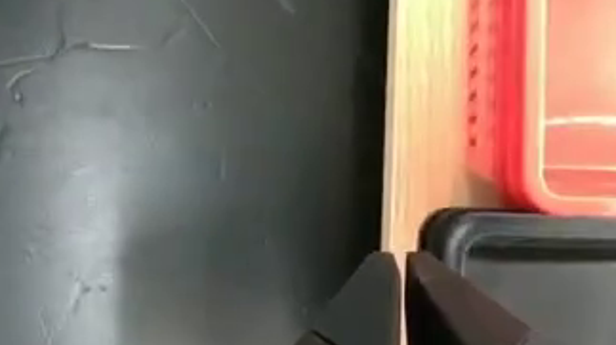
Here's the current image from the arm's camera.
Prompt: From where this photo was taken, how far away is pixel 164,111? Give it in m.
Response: 0.237 m

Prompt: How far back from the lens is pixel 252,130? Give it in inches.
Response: 9.5 in

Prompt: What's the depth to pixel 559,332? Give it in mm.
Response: 213 mm

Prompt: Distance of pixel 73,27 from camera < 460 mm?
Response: yes

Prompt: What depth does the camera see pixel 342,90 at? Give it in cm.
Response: 24.7 cm

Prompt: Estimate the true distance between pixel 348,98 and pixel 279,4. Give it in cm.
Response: 4.5 cm

